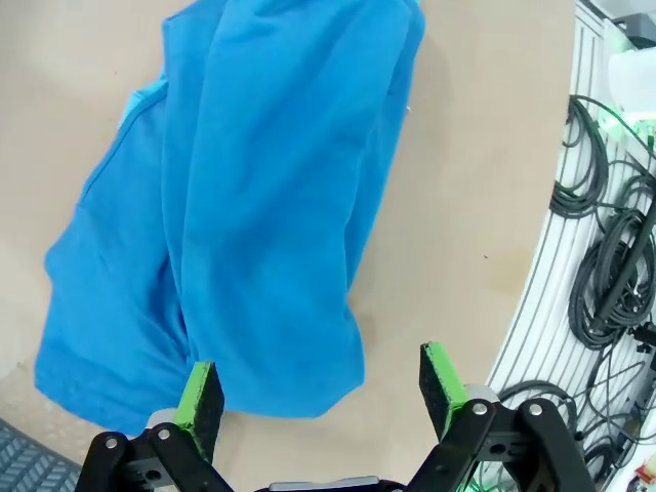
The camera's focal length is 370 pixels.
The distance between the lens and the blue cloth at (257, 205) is 0.183 m.
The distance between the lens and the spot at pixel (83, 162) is 0.234 m.
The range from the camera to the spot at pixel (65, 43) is 0.218 m.
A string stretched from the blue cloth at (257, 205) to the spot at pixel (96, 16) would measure 0.234 m.
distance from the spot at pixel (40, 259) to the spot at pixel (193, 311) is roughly 0.167 m
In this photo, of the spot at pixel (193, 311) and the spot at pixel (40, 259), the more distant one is the spot at pixel (40, 259).
